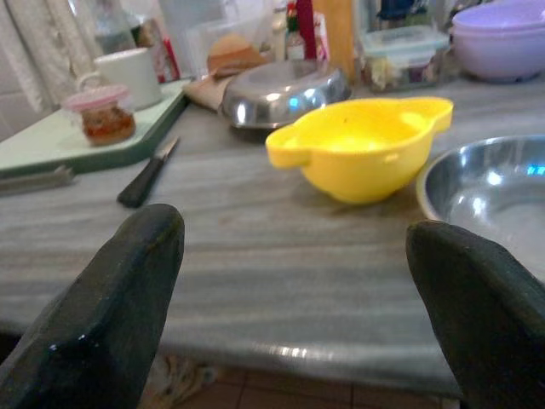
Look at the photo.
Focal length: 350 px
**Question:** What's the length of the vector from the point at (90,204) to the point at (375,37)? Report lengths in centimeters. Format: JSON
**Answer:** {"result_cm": 45.4}

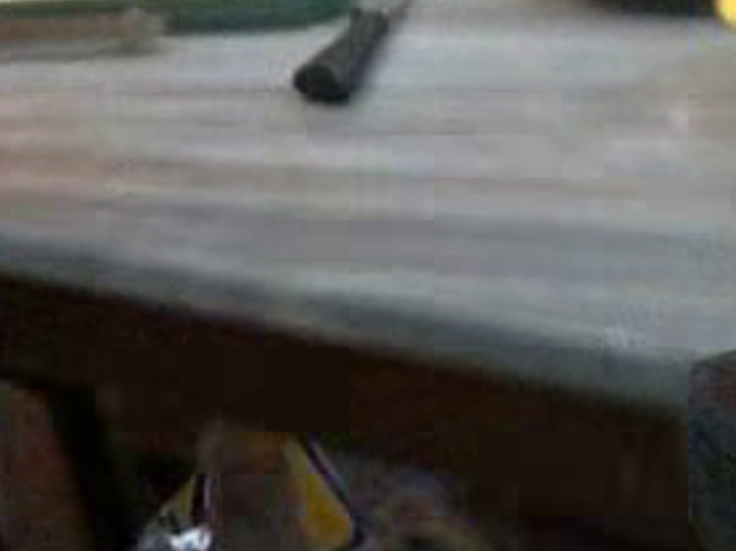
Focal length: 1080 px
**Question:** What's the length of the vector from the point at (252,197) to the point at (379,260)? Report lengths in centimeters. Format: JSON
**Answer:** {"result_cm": 6.6}

